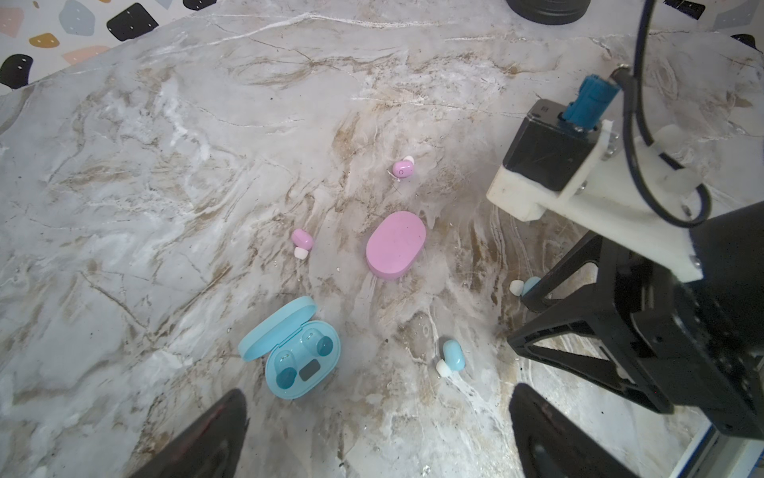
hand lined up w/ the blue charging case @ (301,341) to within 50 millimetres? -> No.
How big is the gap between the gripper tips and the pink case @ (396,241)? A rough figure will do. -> Distance is 145 millimetres.
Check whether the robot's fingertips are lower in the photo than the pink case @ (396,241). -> Yes.
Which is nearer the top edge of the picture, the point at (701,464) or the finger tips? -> The finger tips are closer to the top edge than the point at (701,464).
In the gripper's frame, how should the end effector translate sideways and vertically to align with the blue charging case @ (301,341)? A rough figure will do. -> Shift 57 millimetres left and 62 millimetres down.
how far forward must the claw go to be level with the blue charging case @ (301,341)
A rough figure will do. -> 95 millimetres more.
